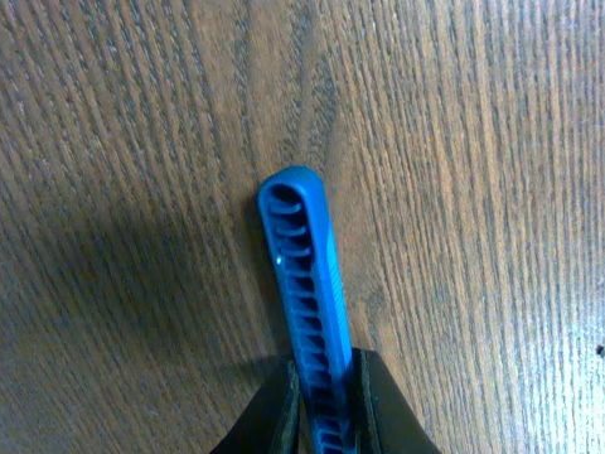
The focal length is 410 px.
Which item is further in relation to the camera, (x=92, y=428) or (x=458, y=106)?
(x=92, y=428)

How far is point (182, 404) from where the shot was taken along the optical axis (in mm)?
104

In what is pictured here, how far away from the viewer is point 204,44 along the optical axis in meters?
0.08

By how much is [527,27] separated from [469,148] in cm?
2.3

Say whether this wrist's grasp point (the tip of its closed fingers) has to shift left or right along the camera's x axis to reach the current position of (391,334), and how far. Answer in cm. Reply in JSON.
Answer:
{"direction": "right", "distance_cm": 1.7}

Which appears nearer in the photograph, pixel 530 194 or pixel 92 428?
pixel 530 194

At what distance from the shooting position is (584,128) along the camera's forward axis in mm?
77

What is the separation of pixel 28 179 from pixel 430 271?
0.286 ft

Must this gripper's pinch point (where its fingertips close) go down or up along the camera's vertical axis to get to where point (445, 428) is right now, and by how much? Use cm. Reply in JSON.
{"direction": "down", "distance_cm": 1.7}

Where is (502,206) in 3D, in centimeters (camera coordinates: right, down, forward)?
(4.2, -0.4, 8.3)

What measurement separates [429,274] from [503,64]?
0.04 m

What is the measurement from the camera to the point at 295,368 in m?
0.09

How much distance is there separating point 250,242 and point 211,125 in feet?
0.08

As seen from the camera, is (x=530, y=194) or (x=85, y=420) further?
(x=85, y=420)

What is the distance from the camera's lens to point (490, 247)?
0.09 m

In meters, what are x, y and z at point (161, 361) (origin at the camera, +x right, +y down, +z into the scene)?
(-0.034, 0.033, 0.100)

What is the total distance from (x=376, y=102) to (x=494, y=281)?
4.7 centimetres

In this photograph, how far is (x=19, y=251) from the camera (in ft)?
0.30

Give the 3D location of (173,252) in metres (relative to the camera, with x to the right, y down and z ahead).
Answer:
(-0.028, 0.006, 0.090)

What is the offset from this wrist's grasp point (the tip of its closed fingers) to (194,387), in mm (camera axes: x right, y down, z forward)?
(-30, 5, 8)

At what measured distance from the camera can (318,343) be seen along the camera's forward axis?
0.09m

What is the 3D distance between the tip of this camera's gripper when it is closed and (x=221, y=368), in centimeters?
2.4

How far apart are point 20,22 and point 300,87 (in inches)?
2.08

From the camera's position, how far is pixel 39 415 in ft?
0.35

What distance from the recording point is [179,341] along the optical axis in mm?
98
